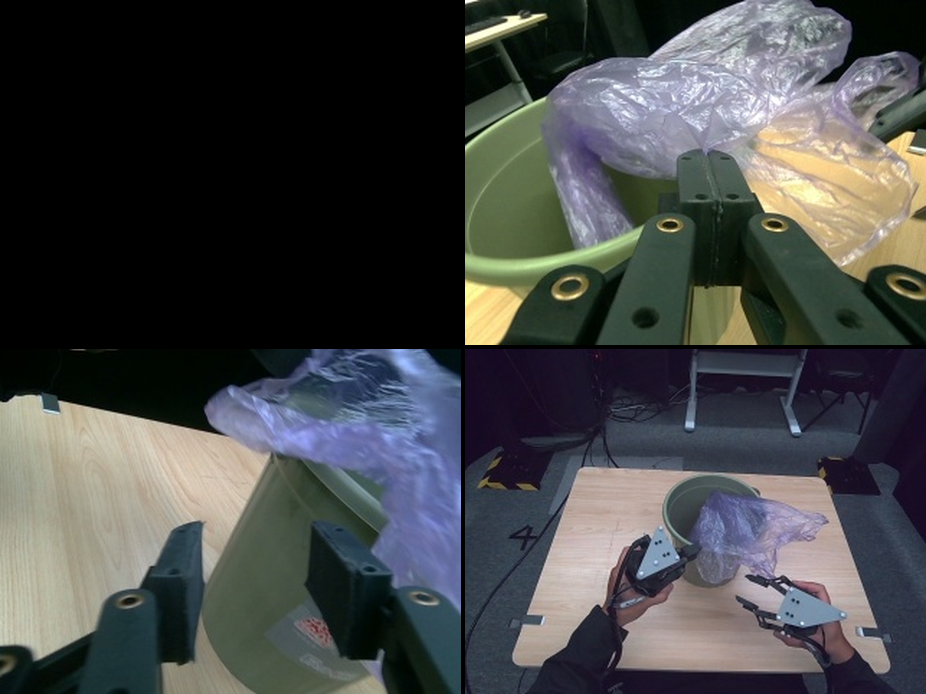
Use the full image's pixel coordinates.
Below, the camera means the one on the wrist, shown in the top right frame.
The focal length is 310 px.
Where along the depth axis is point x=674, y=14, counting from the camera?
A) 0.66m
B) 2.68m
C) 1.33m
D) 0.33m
C) 1.33m
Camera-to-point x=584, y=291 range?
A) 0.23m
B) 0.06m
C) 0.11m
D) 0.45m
B) 0.06m
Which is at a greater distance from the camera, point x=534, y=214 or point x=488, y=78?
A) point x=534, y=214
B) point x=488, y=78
B) point x=488, y=78
